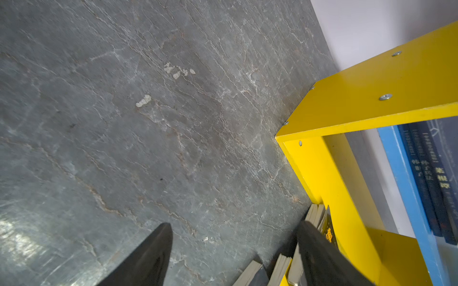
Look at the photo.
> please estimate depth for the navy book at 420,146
168 mm.
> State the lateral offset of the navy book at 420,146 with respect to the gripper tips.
Right by 199 mm.
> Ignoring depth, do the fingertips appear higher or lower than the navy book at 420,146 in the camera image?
Lower.
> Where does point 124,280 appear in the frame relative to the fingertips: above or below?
Below.
